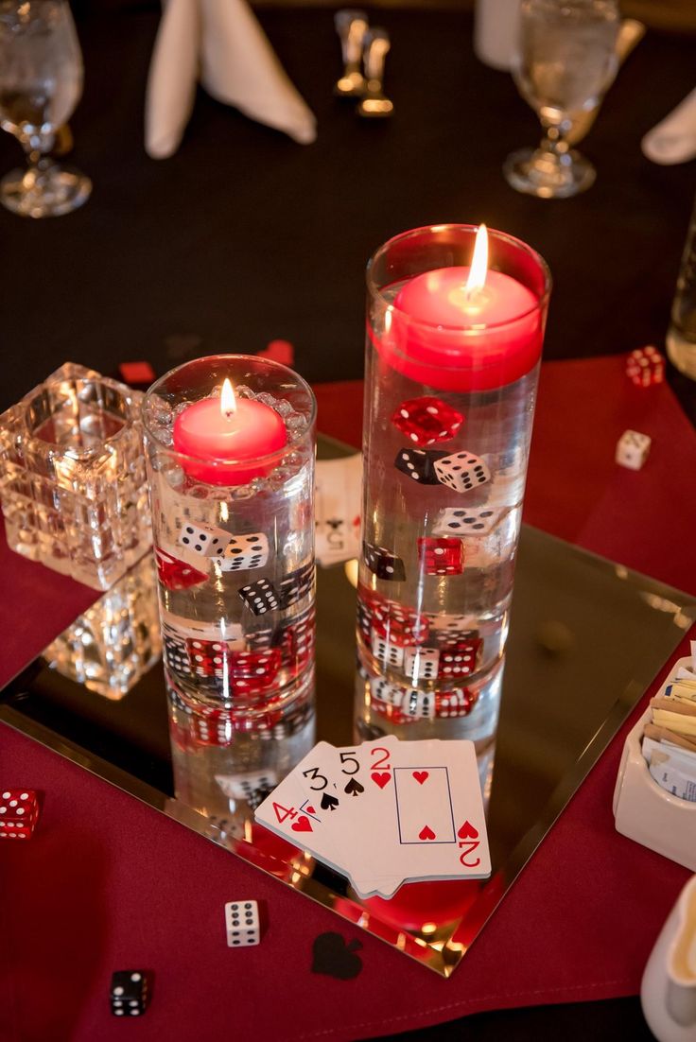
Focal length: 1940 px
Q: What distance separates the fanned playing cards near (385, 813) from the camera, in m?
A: 1.001 m or so.
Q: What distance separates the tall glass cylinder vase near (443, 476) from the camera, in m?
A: 0.991 m or so.
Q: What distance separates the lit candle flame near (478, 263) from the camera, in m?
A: 0.988 m or so.
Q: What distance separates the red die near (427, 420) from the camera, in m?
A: 0.981 m or so.
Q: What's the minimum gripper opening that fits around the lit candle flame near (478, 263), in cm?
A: Somewhere near 0.9 cm.
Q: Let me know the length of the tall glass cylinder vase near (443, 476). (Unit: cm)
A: Somewhere around 26.9 cm.
